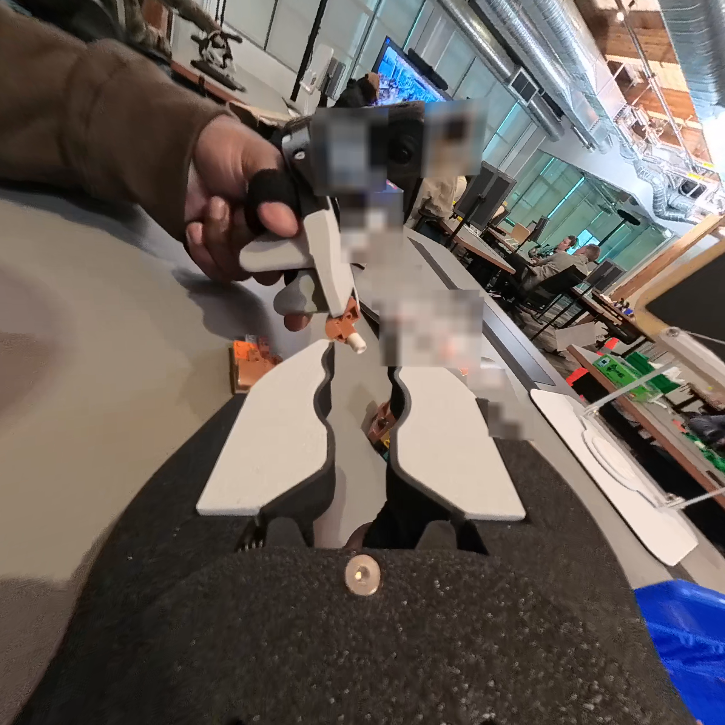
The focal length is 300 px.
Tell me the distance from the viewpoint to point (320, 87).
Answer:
About 120.3 in
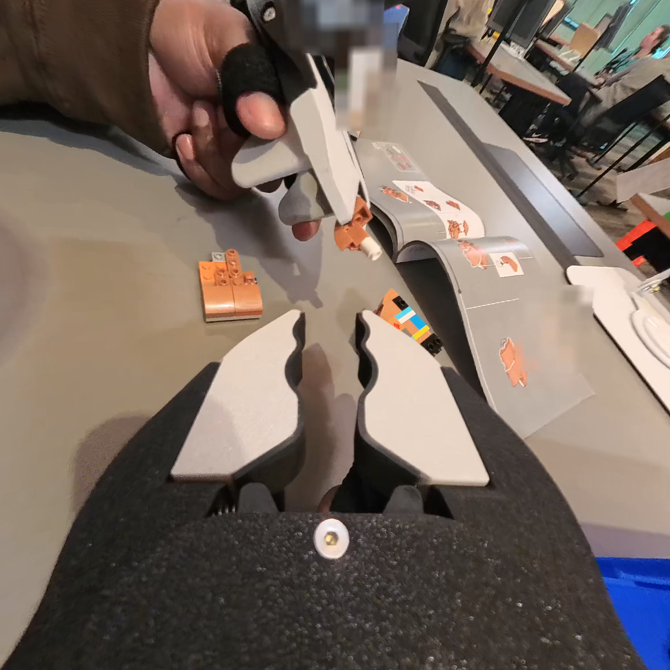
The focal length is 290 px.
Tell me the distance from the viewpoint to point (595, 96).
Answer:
About 109.3 in
